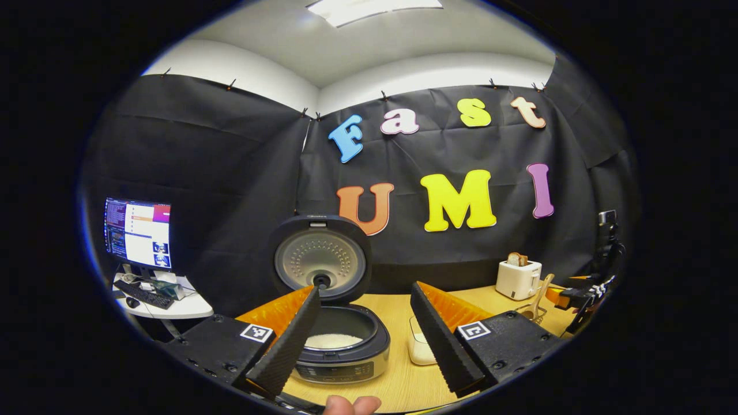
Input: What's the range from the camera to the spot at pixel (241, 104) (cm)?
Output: approx. 71.3 cm
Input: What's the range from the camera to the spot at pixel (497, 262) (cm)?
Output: approx. 62.0 cm
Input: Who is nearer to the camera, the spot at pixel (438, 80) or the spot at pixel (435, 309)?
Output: the spot at pixel (435, 309)
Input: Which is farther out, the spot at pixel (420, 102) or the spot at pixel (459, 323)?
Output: the spot at pixel (420, 102)
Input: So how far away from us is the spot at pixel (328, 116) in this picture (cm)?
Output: approx. 112.4 cm
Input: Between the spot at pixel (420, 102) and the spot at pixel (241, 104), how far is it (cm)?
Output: approx. 105.9 cm
